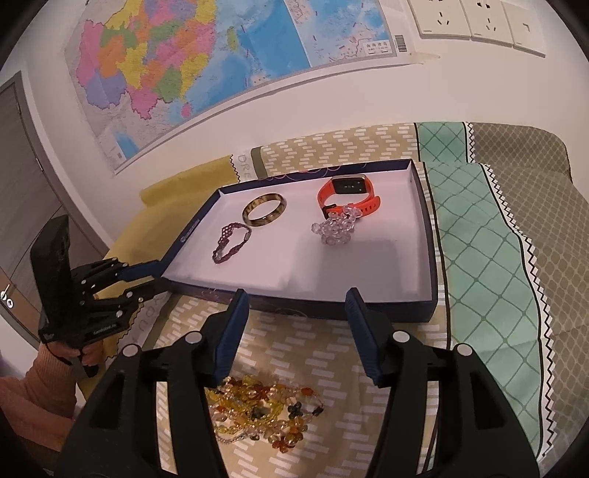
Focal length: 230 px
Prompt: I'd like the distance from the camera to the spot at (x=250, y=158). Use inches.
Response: ~16.2 inches

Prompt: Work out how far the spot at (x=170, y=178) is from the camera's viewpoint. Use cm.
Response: ~52.9 centimeters

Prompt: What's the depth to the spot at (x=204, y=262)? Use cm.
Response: ~27.1 centimeters

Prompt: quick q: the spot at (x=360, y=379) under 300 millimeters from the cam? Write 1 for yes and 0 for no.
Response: 1

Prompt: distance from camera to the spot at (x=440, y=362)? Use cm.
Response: ~6.2 centimeters

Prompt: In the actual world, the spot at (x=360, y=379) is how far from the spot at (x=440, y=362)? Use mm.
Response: ~79 millimeters

